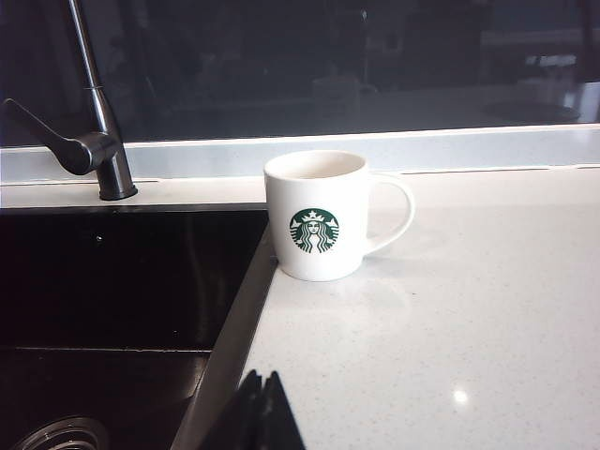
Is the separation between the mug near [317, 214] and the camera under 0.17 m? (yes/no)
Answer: No.
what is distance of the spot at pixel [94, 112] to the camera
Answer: 53.6 cm.
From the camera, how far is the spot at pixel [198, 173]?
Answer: 62.8 cm.
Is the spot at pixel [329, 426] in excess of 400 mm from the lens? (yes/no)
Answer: No.
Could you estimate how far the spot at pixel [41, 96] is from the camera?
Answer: 61.8 cm.
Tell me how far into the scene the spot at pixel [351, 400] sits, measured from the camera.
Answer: 23.2 cm.
